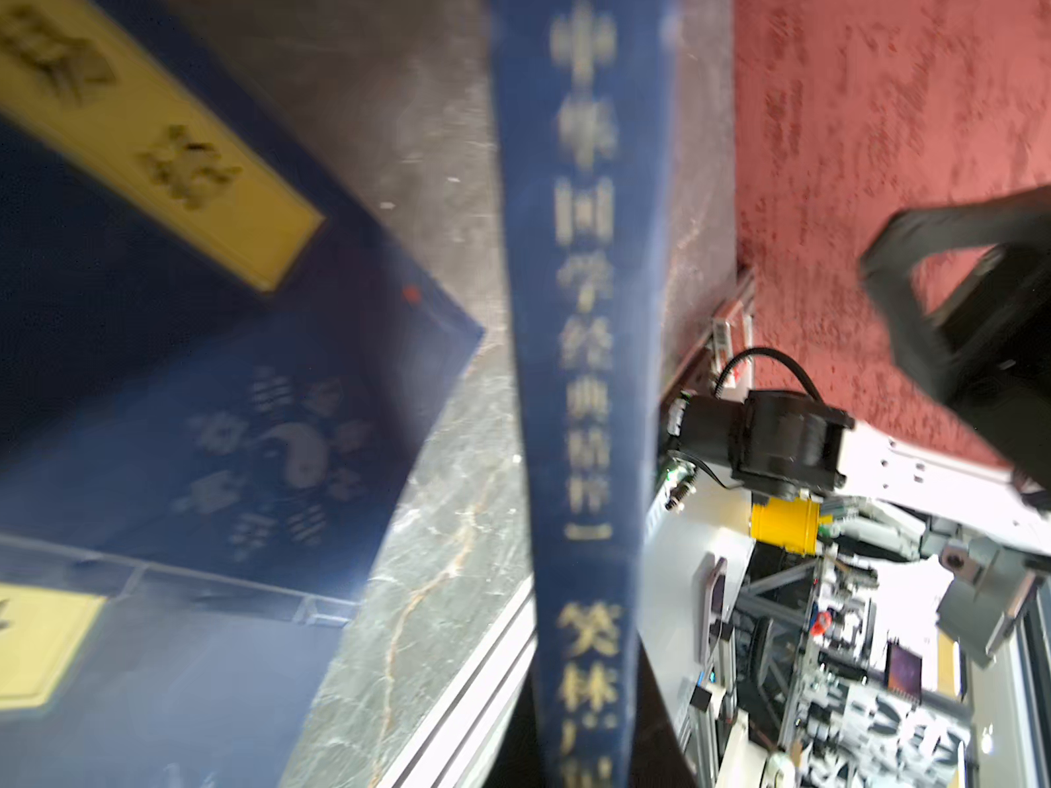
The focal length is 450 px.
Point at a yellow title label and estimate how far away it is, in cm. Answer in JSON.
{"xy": [83, 102], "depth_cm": 10.3}
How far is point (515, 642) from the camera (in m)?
0.29
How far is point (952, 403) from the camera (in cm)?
14.9
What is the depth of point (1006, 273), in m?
0.13
